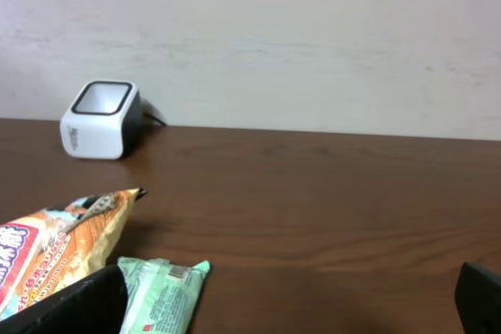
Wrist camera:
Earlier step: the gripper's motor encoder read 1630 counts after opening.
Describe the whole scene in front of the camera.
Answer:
A dark brown wooden surface meets a pale wall at the back. A small white device with a dark-framed face and a black cable sits near the wall on the left, with an orange snack packet and a light green packet closer to the camera. Black gripper fingers show at the lower left and right edges.
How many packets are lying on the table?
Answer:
There are two packets on the table.
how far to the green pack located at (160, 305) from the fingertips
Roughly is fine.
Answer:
19cm.
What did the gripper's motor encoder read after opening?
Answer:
1630 counts
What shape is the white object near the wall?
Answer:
A cube with rounded edges.
